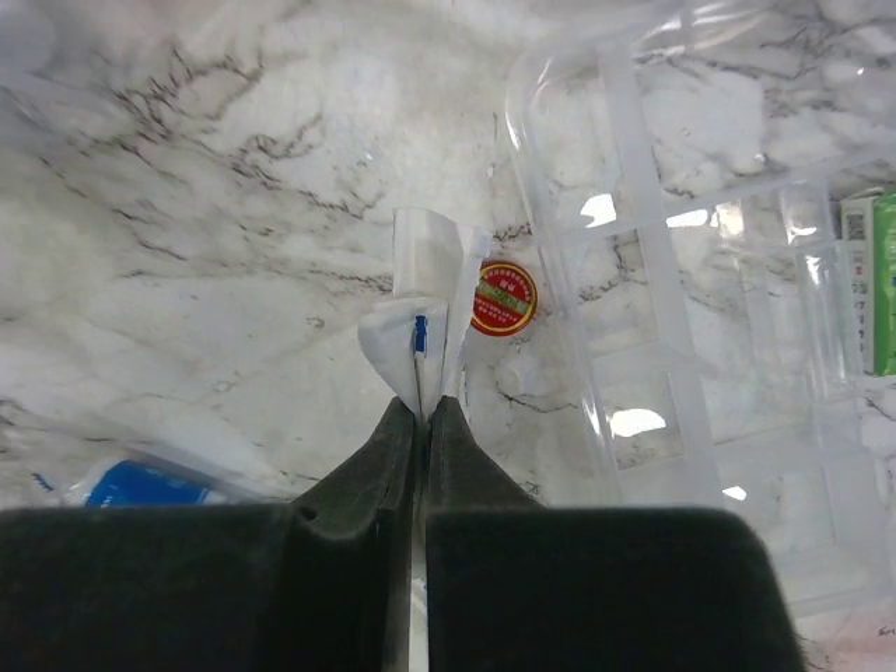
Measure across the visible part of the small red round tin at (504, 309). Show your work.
Actual size ≈ 2.5 cm
Edge pixels: (500, 336), (511, 262)
Apparent size = √((511 − 500)² + (336 − 262)²) = 75 px
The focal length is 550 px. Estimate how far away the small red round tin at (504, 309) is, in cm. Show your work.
Distance from the camera = focal length × actual size / apparent size = 550 × 2.5 / 75 = 18.3 cm
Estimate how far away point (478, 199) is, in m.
0.186
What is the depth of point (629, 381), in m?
0.199
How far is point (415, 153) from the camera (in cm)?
18.4
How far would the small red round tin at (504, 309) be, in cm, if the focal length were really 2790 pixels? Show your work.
Distance from the camera = focal length × actual size / apparent size = 2790 × 2.5 / 75 = 93.0 cm
